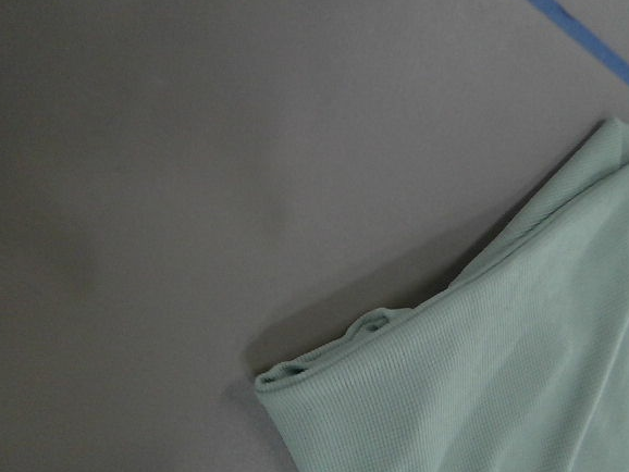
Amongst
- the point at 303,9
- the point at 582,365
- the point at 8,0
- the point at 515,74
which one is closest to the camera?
the point at 8,0

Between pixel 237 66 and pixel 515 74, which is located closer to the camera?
pixel 237 66

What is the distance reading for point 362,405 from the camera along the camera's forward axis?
0.203 meters

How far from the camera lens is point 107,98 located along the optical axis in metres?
0.179

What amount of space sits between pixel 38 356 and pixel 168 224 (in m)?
0.067

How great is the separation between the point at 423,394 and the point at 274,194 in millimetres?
102

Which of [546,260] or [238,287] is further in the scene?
[546,260]

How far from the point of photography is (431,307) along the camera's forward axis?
8.28 inches

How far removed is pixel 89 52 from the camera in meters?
0.175

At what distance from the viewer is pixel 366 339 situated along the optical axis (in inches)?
8.04

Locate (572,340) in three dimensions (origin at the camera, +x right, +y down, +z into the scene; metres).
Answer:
(0.123, 0.050, 0.241)

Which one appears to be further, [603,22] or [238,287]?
[603,22]

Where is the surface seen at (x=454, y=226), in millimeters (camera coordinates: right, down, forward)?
(61, -4, 222)

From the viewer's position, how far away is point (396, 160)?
0.693 ft

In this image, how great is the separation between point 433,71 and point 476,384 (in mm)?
137

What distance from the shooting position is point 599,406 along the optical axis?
25.5cm

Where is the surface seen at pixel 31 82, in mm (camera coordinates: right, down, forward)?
(-97, -53, 172)

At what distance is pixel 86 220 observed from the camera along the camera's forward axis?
0.600 ft

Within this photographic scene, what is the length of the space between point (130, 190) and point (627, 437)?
274mm

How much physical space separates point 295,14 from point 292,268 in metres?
0.099

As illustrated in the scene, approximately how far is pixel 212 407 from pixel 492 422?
12.6 cm

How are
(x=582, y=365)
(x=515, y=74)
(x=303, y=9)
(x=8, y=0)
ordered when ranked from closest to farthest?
(x=8, y=0), (x=303, y=9), (x=515, y=74), (x=582, y=365)

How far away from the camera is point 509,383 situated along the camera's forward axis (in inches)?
9.16
